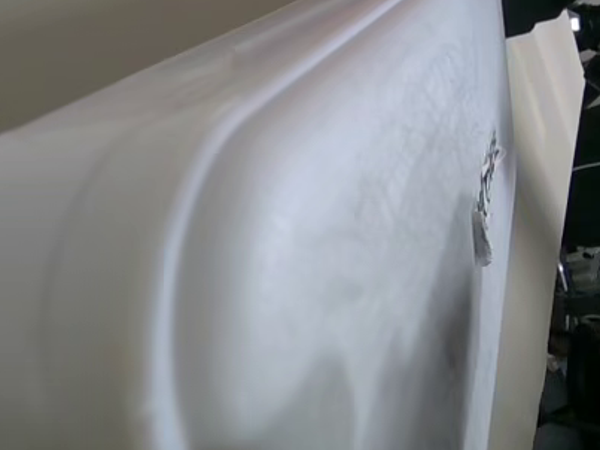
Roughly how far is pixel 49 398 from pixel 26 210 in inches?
0.77

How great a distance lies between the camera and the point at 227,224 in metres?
0.07

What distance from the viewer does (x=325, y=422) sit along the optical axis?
89 millimetres

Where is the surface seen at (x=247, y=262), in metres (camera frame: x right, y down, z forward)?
(-0.006, 0.004, 0.070)

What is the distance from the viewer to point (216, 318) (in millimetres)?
65

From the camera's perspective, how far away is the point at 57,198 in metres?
0.06

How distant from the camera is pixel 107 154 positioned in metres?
0.07

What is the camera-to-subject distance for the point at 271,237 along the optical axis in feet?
0.24

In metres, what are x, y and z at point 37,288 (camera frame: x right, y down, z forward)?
(-0.026, 0.006, 0.061)

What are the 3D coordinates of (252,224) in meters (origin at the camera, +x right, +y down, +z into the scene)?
(-0.006, 0.000, 0.071)

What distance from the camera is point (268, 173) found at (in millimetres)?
79

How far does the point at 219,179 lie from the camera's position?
0.233 ft

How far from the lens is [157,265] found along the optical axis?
0.06 meters

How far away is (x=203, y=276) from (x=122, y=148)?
0.060 ft
